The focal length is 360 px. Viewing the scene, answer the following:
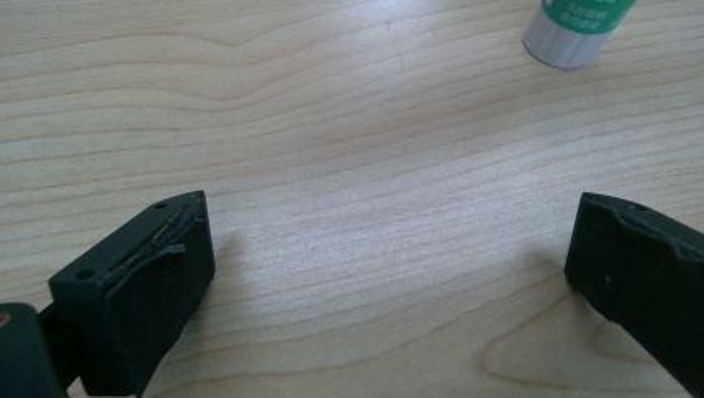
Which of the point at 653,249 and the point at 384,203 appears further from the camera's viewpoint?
the point at 384,203

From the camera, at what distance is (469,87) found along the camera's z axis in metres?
0.121

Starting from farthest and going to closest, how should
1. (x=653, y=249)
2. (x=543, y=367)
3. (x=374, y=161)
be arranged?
(x=374, y=161)
(x=543, y=367)
(x=653, y=249)

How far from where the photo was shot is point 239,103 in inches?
4.69

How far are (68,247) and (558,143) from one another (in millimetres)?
147

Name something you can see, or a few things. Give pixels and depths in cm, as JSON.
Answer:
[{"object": "glue stick", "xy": [576, 29], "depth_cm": 11.0}]

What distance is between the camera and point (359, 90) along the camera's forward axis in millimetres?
121

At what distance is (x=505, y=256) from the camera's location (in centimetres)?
9.7

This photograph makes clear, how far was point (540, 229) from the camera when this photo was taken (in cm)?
10.0

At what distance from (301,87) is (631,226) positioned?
0.099 m

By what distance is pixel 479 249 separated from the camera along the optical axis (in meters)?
0.098

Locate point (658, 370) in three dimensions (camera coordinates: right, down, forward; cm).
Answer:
(7.3, 4.1, 8.5)

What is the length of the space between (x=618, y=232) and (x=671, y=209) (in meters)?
0.052

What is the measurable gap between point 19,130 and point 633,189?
0.628 ft

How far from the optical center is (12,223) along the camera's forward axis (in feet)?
0.337

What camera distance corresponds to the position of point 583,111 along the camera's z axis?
0.116 metres

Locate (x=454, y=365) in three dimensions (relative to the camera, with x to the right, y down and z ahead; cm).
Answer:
(2.4, 4.0, 8.6)

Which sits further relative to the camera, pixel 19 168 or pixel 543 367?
pixel 19 168
